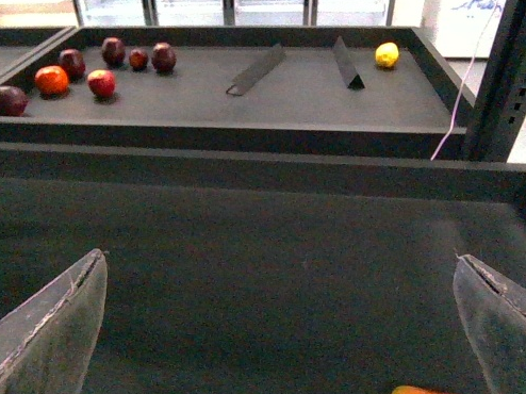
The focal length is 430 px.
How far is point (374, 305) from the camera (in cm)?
56.0
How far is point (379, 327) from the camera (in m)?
0.531
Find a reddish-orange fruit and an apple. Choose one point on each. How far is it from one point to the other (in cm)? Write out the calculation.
Reddish-orange fruit: pixel (51, 80), depth ~ 113.6 cm
Apple: pixel (101, 80), depth ~ 110.7 cm
Offset across the image ~ 14.6 cm
Depth offset = 113.6 - 110.7 = 2.9 cm
Total distance = sqrt(offset across the image**2 + depth offset**2) = sqrt(14.6**2 + 2.9**2) = 14.9 cm
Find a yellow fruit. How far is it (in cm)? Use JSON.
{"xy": [388, 51], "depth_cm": 125.0}
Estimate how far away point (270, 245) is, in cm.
65.4
